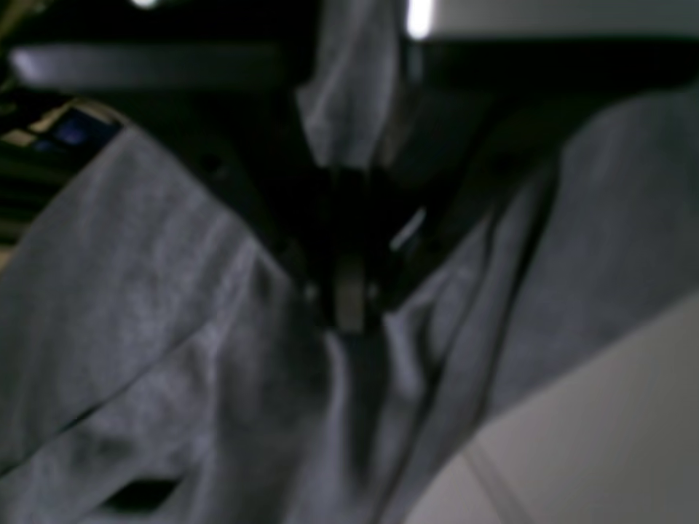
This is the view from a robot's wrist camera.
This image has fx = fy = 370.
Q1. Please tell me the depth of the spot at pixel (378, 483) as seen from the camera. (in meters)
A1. 0.128 meters.

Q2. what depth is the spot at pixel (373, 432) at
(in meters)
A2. 0.129 meters.

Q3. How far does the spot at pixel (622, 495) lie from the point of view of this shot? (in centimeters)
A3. 9.8 centimeters.

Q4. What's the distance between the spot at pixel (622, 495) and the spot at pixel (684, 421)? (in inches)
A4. 1.0 inches.

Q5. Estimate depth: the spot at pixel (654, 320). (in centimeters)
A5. 10.0 centimeters.

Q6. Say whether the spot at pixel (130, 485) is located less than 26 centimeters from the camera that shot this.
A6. Yes.

